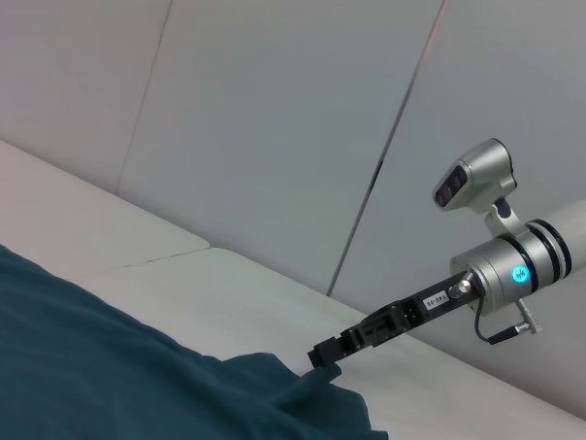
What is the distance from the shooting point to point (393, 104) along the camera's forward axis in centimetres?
80.5

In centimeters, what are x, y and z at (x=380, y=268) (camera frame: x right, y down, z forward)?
(12.2, 6.8, 82.6)

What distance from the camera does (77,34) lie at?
957mm

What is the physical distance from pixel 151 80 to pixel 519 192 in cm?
56.2

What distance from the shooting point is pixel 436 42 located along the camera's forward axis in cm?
78.2

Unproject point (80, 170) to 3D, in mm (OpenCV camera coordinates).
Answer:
(-352, -82, 975)

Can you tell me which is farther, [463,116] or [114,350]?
[463,116]

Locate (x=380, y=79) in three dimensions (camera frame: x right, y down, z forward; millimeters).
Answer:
(119, -191, 808)

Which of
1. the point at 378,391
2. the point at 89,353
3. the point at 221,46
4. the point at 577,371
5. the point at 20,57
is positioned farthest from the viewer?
the point at 20,57

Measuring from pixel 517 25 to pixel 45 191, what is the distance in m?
0.665

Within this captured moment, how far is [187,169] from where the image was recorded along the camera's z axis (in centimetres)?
91.3

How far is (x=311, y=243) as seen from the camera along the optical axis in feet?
2.808

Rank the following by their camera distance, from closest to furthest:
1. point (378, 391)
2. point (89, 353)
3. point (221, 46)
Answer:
1. point (89, 353)
2. point (378, 391)
3. point (221, 46)

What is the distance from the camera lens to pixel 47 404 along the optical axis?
0.383 m

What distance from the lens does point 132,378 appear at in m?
0.436

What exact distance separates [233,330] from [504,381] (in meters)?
0.383

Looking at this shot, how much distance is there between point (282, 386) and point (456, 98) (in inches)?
17.93

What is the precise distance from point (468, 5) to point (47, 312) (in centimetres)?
61.7

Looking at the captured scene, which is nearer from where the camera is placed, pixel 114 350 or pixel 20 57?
pixel 114 350

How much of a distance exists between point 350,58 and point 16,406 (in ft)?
2.021

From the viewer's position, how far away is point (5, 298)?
49.4 centimetres

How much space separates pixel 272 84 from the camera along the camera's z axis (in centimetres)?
85.9

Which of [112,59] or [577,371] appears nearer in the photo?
[577,371]
